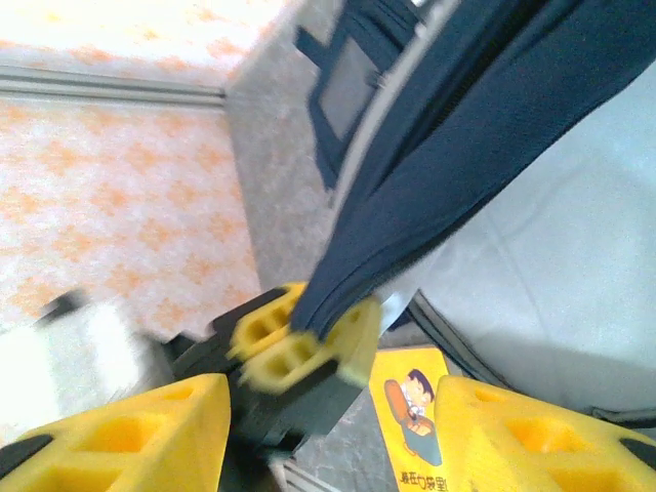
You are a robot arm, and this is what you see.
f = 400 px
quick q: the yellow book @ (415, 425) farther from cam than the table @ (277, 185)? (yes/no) no
